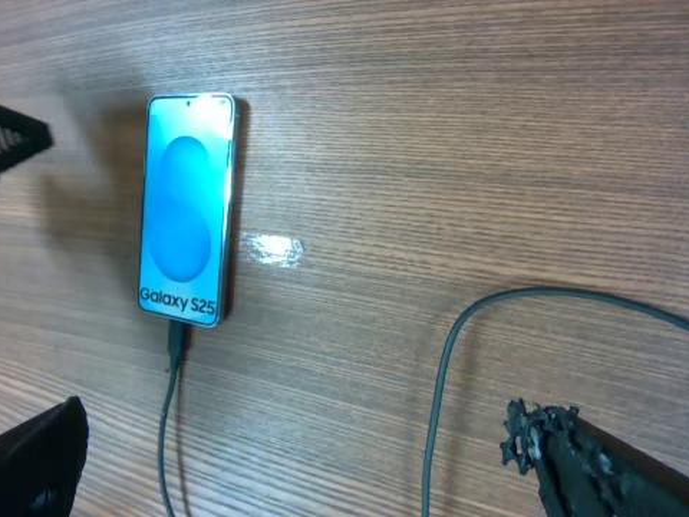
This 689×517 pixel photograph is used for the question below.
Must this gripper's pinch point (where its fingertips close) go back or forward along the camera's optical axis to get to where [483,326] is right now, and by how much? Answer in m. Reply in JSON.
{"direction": "forward", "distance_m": 0.154}

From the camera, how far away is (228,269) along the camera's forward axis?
297mm

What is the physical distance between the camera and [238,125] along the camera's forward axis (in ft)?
0.944

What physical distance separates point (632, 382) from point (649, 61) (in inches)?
5.84

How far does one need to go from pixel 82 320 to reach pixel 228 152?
0.182 m

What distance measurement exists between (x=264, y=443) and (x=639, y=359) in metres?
0.213

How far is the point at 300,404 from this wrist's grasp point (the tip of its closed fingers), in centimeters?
19.9

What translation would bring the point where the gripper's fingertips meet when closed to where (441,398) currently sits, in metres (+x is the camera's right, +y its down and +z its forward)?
(0.059, 0.042, 0.163)

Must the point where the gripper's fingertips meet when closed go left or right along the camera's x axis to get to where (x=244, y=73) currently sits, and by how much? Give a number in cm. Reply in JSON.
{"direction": "left", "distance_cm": 5.5}

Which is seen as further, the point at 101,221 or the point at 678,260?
the point at 101,221

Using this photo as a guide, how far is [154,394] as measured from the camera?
32.3cm

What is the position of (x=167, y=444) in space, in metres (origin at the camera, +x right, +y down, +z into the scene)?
(-0.126, 0.132, 0.322)

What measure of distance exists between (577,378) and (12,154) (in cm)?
32.6

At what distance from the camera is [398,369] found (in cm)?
26.4

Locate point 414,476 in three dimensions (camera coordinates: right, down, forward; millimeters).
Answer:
(39, 122, 265)

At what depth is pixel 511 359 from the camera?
24.5cm

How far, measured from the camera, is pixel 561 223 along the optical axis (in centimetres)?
23.4

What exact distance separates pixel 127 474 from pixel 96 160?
23.5cm

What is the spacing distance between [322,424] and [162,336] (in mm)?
127

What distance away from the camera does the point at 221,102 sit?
0.281 meters

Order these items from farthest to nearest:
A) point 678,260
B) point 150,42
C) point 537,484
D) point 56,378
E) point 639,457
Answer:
point 56,378, point 150,42, point 537,484, point 678,260, point 639,457

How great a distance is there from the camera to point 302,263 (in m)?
0.279

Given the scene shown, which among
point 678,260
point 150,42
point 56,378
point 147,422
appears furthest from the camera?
point 56,378

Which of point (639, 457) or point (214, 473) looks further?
point (214, 473)

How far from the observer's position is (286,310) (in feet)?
0.934

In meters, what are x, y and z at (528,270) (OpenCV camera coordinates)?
(0.092, 0.006, 0.240)

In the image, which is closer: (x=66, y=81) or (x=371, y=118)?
(x=371, y=118)
